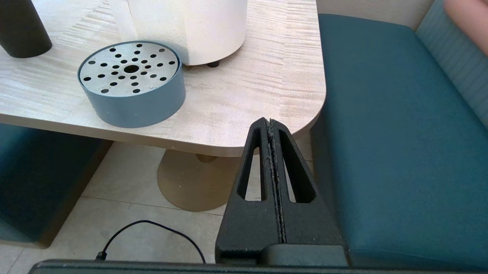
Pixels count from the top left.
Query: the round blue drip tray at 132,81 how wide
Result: 10.9 centimeters
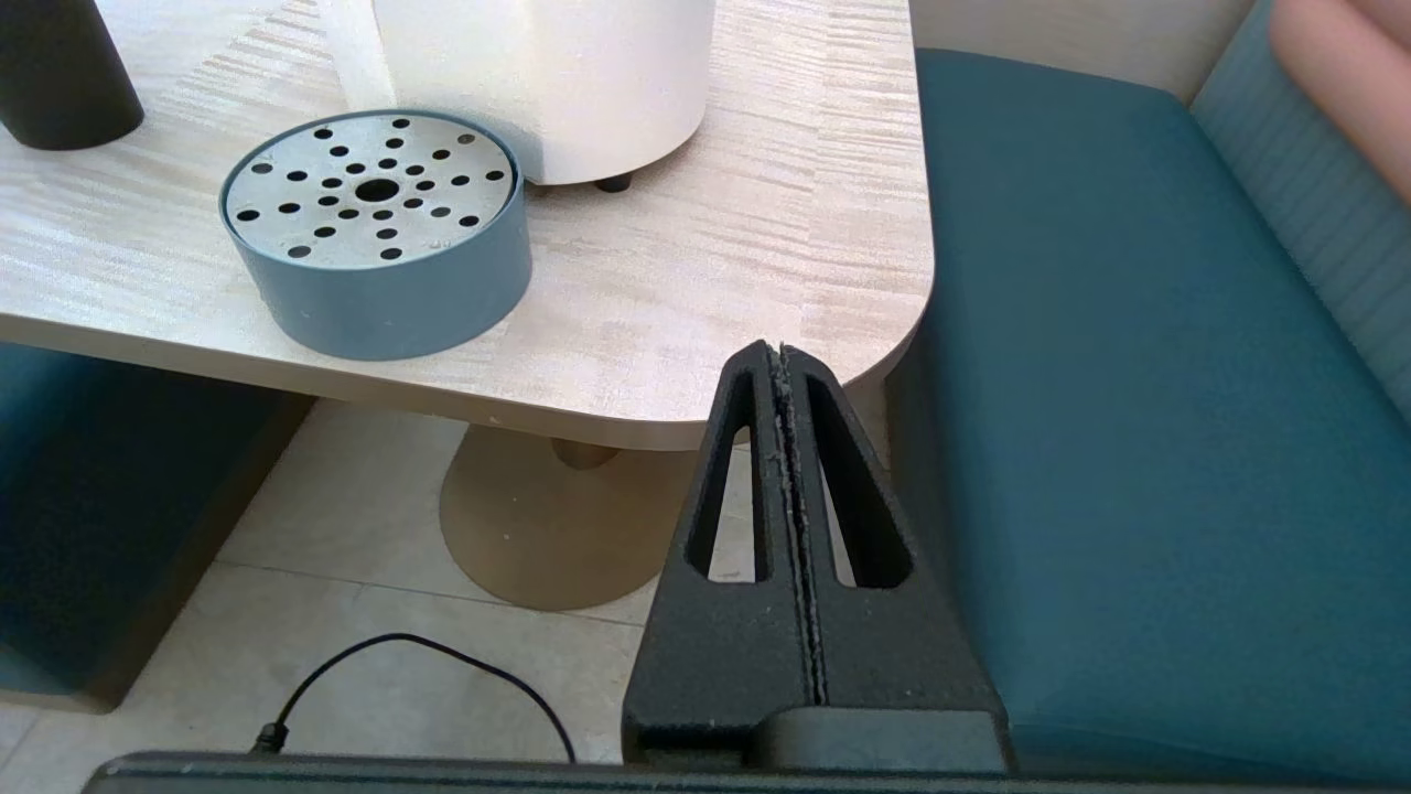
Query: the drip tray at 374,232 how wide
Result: 10.7 centimeters
